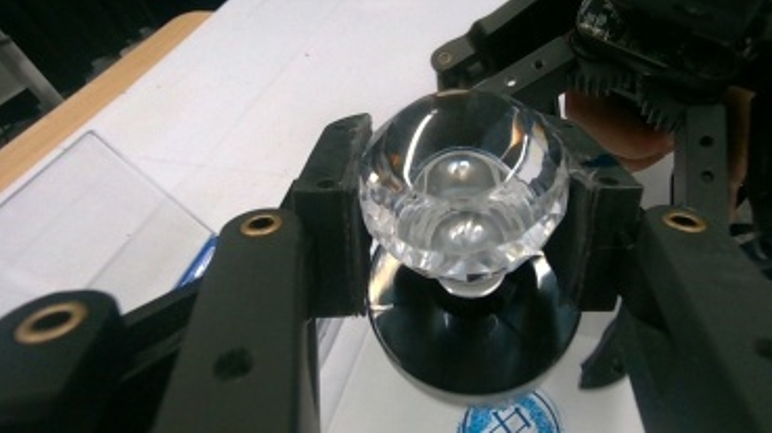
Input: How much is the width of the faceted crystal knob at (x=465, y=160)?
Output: Roughly 1.6 inches.
